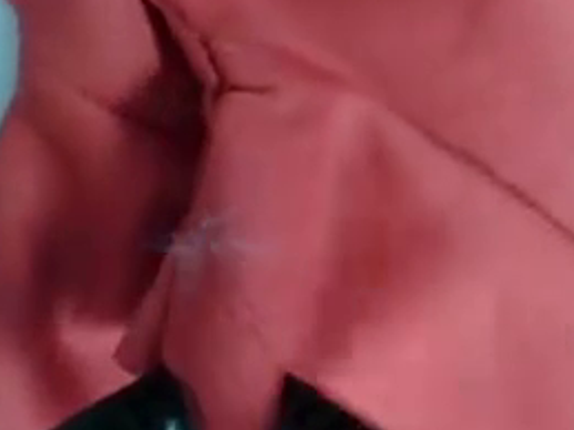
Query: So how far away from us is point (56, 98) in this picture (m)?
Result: 0.122 meters.
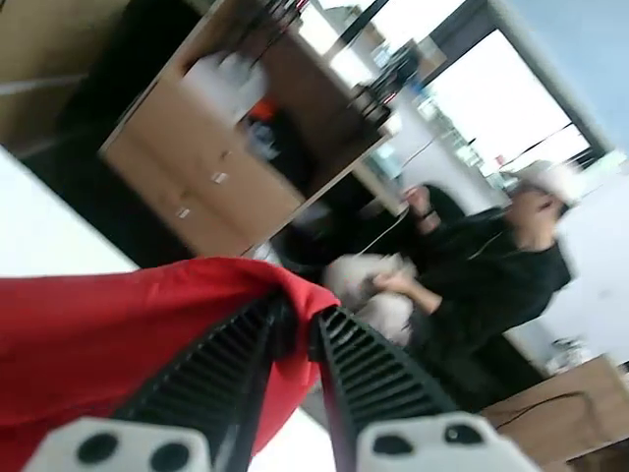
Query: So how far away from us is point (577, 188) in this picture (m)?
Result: 1.315 meters.
